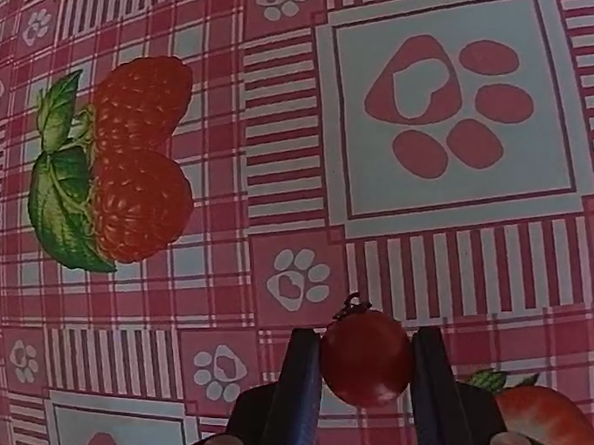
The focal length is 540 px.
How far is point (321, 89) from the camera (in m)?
0.161
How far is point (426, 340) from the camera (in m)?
0.110
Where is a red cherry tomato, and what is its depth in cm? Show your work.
Position in the image: (366, 358)
Edges: (326, 329), (406, 387)
Size in pixels = √((406 − 326)² + (387 − 329)²) = 99 px
True size ≈ 2.2 cm
Depth = focal length × true size / size in pixels = 540 × 2.2 / 99 = 12.0 cm
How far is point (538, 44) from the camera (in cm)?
14.5
